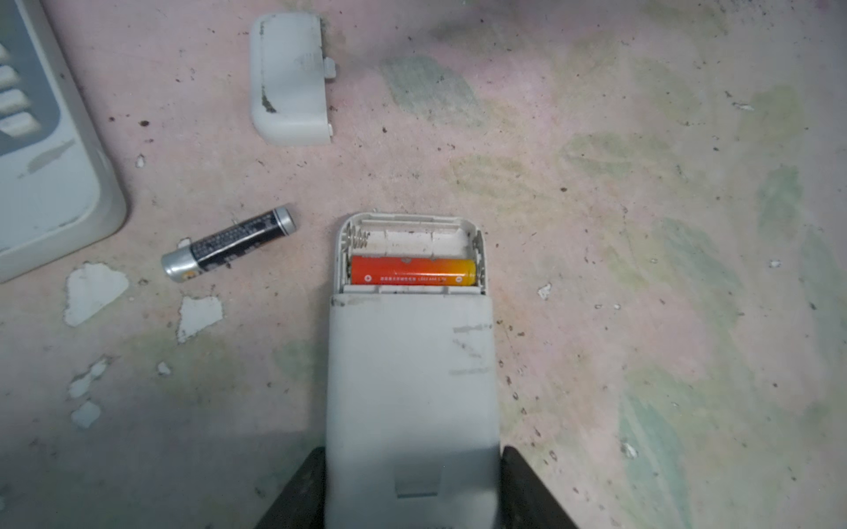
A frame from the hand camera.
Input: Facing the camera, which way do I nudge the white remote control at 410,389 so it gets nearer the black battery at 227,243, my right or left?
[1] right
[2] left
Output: [1] right
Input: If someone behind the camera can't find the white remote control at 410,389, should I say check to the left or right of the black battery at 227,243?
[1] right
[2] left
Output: [1] right
